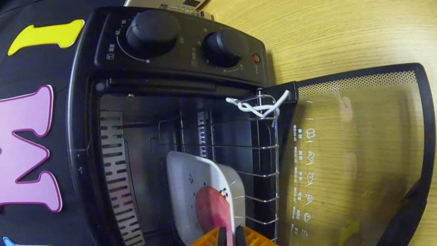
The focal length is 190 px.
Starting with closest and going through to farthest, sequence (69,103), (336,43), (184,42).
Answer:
(69,103) → (184,42) → (336,43)

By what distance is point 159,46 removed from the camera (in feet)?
0.345

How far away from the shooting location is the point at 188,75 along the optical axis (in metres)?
0.124

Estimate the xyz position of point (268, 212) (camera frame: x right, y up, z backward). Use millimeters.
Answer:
(45, -91, -154)

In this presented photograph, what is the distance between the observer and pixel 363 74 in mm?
127

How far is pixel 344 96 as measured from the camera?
0.472ft

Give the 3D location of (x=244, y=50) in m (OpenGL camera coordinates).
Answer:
(0.019, 0.066, -0.142)

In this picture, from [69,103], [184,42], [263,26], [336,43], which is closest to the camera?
[69,103]

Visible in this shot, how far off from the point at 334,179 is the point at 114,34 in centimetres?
21.5

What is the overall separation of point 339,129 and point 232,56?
0.114 m

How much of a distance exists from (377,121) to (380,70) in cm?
5.1

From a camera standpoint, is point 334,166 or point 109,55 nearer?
point 109,55

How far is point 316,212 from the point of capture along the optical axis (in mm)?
158

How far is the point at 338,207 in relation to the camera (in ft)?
0.461

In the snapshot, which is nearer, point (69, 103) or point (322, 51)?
point (69, 103)

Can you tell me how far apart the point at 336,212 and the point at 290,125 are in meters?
0.111

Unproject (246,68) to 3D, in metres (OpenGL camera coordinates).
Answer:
(0.022, 0.052, -0.153)

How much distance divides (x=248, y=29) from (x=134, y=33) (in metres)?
0.183

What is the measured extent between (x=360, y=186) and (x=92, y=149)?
20.6 cm

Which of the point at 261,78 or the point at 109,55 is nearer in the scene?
the point at 109,55

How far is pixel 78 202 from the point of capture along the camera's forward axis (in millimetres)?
87

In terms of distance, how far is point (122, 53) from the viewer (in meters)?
0.098

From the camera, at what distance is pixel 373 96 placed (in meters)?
0.122
